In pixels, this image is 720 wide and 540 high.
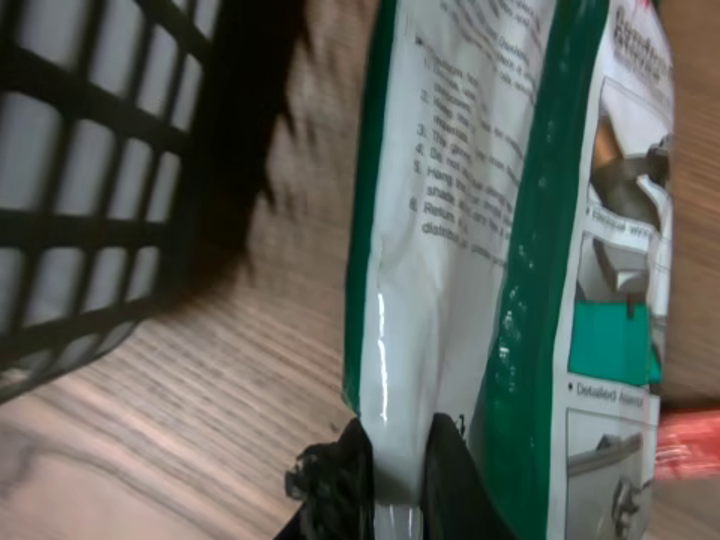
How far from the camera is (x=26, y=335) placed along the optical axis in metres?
0.14

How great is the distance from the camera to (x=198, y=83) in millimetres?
194

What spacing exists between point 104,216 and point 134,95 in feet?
0.13

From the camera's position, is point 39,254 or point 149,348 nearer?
point 39,254

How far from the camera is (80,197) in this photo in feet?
0.48

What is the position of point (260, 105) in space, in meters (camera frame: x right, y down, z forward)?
(-0.047, -0.079, 0.240)

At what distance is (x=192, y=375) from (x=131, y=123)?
0.441ft

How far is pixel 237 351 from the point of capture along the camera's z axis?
0.24 meters

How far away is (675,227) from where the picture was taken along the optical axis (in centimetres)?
20.0

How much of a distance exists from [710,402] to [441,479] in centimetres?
19.3

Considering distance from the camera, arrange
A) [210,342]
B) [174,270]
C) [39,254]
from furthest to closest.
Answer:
[210,342] > [174,270] > [39,254]

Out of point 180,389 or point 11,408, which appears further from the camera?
point 11,408

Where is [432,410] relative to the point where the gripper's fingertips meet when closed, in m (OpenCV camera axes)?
(0.006, -0.008, -0.005)

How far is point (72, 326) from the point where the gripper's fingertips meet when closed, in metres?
0.12

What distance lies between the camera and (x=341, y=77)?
231 mm

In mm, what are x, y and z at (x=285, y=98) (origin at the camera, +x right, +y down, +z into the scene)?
(-35, -82, 237)

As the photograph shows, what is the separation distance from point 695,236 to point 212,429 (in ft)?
0.80

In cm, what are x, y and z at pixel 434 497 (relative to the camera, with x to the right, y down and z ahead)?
(1.1, 3.4, 7.2)

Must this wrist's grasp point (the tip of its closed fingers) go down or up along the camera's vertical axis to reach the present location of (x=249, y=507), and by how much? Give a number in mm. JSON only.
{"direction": "down", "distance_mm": 83}

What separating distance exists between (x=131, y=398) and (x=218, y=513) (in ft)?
0.24

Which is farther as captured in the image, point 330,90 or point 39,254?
point 330,90

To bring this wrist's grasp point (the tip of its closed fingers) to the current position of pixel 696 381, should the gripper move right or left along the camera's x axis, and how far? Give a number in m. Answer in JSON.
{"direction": "right", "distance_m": 0.139}

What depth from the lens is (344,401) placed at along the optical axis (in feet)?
0.76

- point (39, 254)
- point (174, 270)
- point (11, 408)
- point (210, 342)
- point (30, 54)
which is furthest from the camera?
point (11, 408)

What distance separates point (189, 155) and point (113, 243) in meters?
0.05

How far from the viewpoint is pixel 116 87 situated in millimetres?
147

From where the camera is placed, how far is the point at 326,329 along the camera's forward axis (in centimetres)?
23.4
